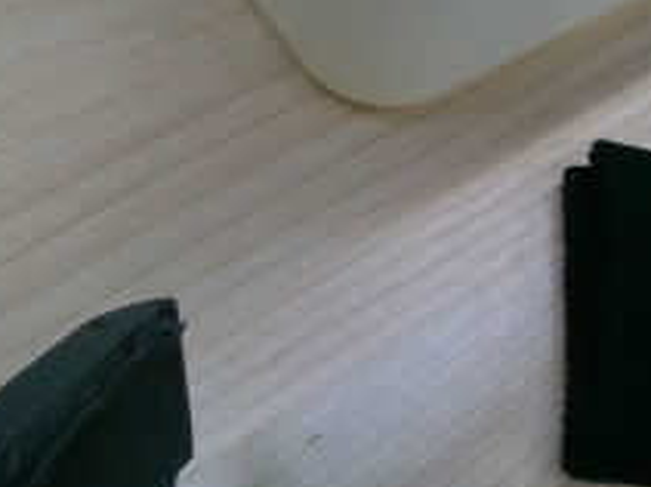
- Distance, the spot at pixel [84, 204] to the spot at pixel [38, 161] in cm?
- 1.7 centimetres
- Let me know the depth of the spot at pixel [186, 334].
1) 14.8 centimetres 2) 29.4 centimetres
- 1
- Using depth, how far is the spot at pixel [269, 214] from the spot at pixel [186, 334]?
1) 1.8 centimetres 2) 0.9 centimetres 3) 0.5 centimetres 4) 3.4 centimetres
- 4
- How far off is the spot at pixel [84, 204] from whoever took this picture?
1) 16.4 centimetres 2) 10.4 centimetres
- 1
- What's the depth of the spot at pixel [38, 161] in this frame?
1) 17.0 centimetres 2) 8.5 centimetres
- 1
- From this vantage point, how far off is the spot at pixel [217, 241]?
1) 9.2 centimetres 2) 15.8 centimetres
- 2
